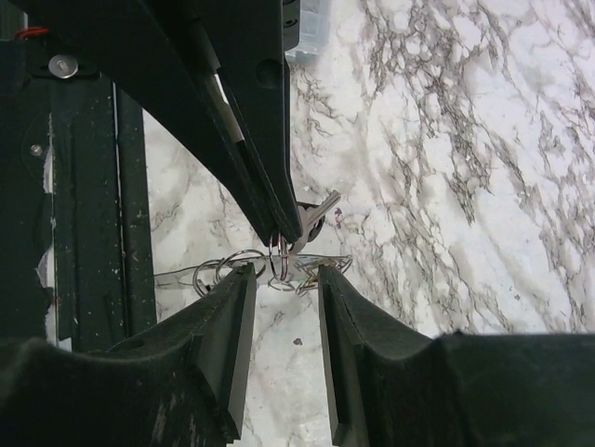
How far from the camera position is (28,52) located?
1.315ft

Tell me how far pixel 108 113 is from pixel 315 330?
1.096ft

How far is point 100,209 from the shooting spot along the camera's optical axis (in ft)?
1.25

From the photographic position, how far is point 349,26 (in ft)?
1.60

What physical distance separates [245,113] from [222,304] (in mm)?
57

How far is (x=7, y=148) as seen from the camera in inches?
14.79

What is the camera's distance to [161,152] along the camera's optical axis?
15.98 inches

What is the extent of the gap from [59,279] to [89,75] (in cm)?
23.1

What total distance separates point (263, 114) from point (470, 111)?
46.9cm

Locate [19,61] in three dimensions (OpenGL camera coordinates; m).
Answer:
(-0.310, 0.182, -0.399)

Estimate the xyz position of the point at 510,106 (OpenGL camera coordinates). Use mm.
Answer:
(296, 168, -507)

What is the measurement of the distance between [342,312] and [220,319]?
0.03m

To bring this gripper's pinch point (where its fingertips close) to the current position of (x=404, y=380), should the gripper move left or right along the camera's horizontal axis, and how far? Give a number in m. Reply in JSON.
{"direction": "right", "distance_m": 0.017}

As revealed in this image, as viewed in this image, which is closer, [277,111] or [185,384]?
[185,384]

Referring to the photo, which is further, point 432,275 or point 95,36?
point 432,275

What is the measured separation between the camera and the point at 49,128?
1.273 feet

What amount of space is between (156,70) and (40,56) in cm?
42.9

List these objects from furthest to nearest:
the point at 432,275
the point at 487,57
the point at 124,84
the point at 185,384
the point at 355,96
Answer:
the point at 487,57 → the point at 355,96 → the point at 432,275 → the point at 124,84 → the point at 185,384

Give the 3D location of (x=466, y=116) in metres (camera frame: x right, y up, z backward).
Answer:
(0.224, 0.147, -0.489)

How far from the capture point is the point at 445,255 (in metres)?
0.44

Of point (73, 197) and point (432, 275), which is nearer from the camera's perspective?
point (73, 197)

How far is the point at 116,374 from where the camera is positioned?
44 millimetres

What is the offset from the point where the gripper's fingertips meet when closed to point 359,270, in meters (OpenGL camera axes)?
(0.073, -0.031, -0.265)

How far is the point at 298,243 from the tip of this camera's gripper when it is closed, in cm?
1.8

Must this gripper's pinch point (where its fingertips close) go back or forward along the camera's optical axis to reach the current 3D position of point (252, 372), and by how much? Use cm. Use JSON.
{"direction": "forward", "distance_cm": 22.1}

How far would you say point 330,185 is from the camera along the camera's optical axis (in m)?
0.43

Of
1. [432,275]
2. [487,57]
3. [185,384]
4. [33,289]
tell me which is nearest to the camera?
[185,384]
